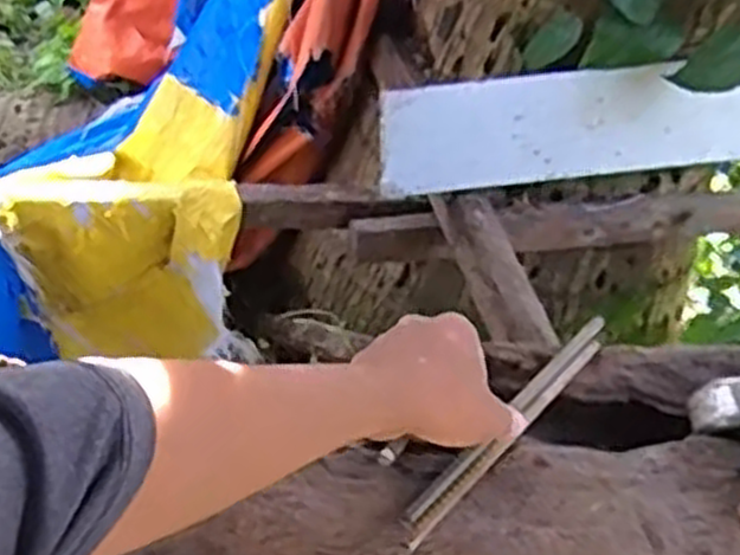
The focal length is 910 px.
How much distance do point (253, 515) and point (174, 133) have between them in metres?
0.935

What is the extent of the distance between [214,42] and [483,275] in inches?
23.62

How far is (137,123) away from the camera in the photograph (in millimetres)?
1446

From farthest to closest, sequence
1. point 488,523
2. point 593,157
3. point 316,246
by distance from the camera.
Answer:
point 316,246 > point 593,157 > point 488,523

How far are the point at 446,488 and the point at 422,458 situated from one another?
0.030 m

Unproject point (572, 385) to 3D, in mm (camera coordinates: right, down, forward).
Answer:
(139, 77, 689)

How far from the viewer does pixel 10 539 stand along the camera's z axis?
268mm

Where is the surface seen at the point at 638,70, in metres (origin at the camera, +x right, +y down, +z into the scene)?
(0.276, -0.220, 1.043)

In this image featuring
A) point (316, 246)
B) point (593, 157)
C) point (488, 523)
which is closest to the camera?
point (488, 523)

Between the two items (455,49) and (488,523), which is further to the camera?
(455,49)

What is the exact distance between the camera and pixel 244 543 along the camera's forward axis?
57.2 cm

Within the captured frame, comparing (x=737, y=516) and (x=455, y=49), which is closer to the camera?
(x=737, y=516)

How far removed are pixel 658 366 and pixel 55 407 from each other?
0.520 metres

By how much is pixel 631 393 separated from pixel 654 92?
0.480 meters

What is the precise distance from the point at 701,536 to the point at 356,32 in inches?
32.46

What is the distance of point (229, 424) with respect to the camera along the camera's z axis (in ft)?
1.252

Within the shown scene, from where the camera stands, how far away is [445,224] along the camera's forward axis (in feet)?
3.436

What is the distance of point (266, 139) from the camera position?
4.387 feet

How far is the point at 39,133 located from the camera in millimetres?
1631

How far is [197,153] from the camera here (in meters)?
1.344

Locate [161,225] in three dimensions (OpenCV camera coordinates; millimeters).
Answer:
(-254, -64, 1077)

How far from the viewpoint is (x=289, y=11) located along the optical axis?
1.250 metres
